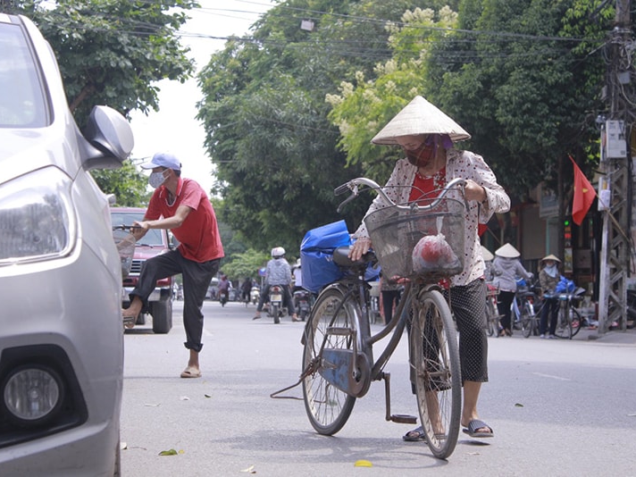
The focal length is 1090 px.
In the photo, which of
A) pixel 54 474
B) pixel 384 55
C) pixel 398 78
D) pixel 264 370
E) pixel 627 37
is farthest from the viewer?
pixel 384 55

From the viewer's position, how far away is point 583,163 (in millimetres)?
26151

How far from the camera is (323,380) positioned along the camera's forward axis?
6227 mm

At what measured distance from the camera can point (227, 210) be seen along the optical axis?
5147 cm

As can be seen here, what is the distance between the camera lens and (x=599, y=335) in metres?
20.3

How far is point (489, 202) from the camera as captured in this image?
5.44 meters

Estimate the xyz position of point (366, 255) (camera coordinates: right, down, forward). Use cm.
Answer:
(26, 9, 575)

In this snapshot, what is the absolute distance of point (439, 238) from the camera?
4.98 m

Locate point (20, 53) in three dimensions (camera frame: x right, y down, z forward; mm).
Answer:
(-1091, -681, 4001)

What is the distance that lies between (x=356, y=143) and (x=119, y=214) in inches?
483

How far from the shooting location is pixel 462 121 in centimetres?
2536

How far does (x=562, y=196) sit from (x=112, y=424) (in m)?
23.7

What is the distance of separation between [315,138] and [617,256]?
15.7 meters

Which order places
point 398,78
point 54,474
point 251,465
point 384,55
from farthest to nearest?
point 384,55 > point 398,78 > point 251,465 > point 54,474

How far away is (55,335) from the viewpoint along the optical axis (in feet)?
9.35

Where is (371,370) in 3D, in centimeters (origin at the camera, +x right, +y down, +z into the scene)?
(27, 67, 550)

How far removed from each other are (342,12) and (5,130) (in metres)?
39.6

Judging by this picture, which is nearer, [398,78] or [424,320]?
[424,320]

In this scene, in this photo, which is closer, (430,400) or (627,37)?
(430,400)

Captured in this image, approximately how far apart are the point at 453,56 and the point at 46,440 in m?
24.5

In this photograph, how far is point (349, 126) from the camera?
30.4 metres

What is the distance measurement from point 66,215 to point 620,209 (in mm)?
20384
